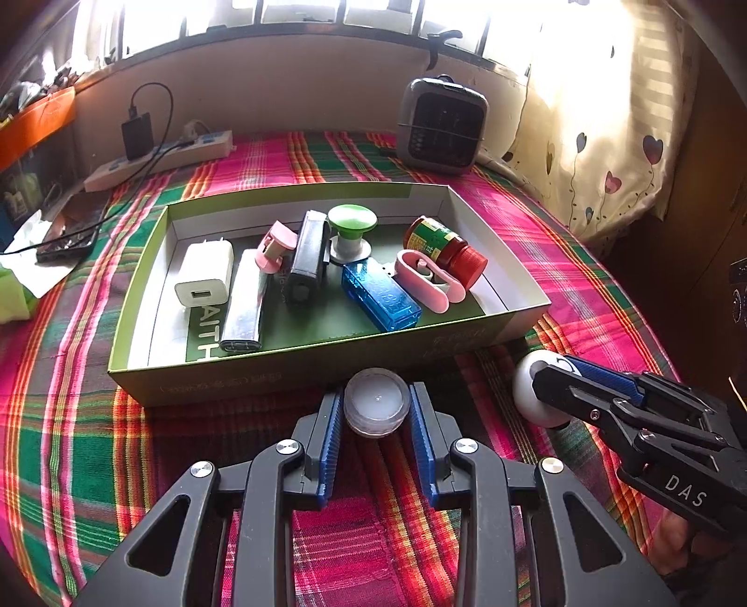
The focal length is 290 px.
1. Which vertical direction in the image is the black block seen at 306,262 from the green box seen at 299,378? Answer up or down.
Up
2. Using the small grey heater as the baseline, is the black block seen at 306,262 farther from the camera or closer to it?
Closer
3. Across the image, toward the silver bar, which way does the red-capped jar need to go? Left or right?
Left
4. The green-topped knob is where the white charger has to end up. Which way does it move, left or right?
Right
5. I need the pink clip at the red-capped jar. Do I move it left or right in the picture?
Right
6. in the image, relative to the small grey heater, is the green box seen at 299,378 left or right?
Left
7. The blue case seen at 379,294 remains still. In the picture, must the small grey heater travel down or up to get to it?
Down
